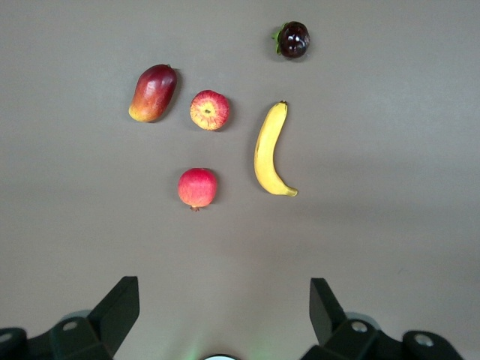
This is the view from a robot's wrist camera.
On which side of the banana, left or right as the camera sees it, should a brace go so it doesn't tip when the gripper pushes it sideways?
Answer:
Right
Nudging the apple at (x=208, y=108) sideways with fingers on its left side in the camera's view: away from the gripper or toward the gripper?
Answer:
Toward the gripper
